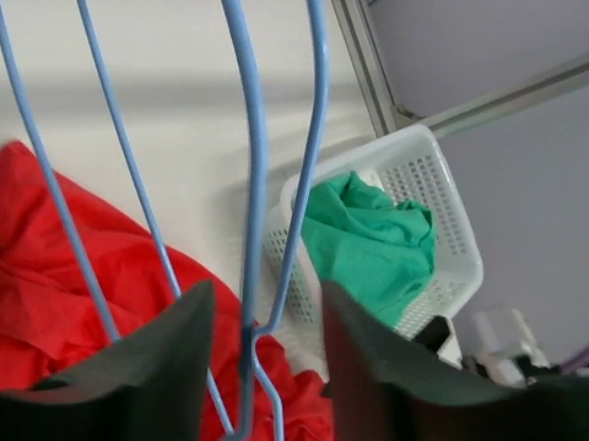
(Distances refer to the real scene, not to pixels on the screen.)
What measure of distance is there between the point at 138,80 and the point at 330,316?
504 mm

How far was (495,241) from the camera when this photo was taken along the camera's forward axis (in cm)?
83.8

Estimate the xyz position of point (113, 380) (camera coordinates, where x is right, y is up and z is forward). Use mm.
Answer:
(-28, -24, 72)

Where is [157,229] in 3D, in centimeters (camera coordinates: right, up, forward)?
(-14.2, -1.0, 49.5)

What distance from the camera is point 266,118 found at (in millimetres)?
670

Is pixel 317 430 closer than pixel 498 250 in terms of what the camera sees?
Yes

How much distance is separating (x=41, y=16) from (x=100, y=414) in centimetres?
55.2

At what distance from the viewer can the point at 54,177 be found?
417 millimetres

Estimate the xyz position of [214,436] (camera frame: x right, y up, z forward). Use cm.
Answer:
(-8.1, -21.9, 47.7)

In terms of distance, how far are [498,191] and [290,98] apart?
38.5 centimetres

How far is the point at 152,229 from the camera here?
1.605 feet

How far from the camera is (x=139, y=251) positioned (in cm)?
47.5

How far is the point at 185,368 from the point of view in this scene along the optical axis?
9.6cm

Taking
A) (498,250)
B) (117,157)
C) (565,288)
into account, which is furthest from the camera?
(498,250)

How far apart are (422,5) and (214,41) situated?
0.42 meters

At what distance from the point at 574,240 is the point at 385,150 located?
330 mm

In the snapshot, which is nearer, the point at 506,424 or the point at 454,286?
the point at 506,424

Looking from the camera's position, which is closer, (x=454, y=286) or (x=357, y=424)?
(x=357, y=424)

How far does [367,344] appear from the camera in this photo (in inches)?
3.61

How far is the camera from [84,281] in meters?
0.41

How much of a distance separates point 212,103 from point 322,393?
38.3cm

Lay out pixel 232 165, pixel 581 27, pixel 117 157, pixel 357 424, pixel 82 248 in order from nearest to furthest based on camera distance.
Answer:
pixel 357 424 < pixel 82 248 < pixel 117 157 < pixel 232 165 < pixel 581 27

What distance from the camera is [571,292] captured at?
770 millimetres
